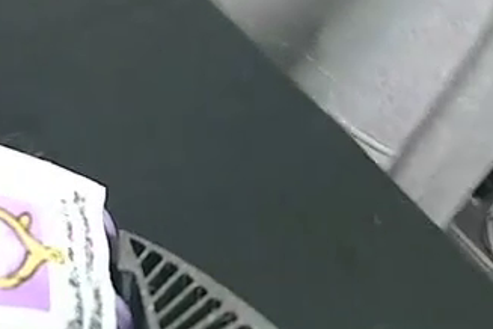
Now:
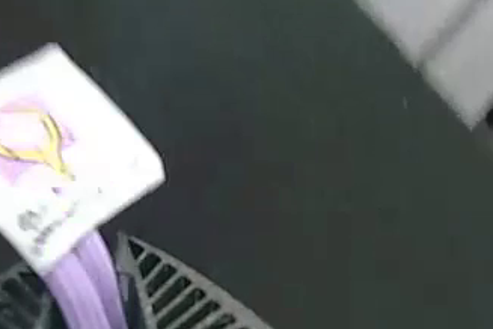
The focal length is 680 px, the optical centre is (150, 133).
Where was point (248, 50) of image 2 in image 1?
[197, 178]
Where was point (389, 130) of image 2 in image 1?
[351, 252]
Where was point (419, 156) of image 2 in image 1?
[385, 278]
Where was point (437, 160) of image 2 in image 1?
[405, 281]
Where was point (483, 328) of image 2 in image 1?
out of view
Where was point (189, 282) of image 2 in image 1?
on the gripper
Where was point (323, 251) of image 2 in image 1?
out of view
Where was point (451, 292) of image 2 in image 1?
out of view
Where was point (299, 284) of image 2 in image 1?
out of view
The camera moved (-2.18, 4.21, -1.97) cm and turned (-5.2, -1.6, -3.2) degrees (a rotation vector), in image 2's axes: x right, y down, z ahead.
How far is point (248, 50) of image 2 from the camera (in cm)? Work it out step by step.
Match in image 1: (197, 178)
Lens distortion: small
Corrected for the turn = (197, 178) rotated by (5.2, 1.6, 3.2) degrees = (215, 119)
Shift in y = 119 - 50 = 69 px
Pixels from centre = 119 - 133 = -14 px
Depth = (focal length · move down - pixels from centre · move ahead) / shift = (680 · 4.21 - (-14) · (-1.97)) / 69 = (2862.8 - 27.58) / 69 = 2835.22 / 69 = 41.1 cm
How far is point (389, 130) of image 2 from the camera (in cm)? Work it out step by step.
Match in image 1: (351, 252)
Lens distortion: small
Corrected for the turn = (351, 252) rotated by (5.2, 1.6, 3.2) degrees = (364, 201)
Shift in y = 201 - 130 = 71 px
Pixels from centre = 201 - 133 = 68 px
Depth = (focal length · move down - pixels from centre · move ahead) / shift = (680 · 4.21 - 68 · (-1.97)) / 71 = (2862.8 - (-133.96)) / 71 = 2996.76 / 71 = 42.2 cm
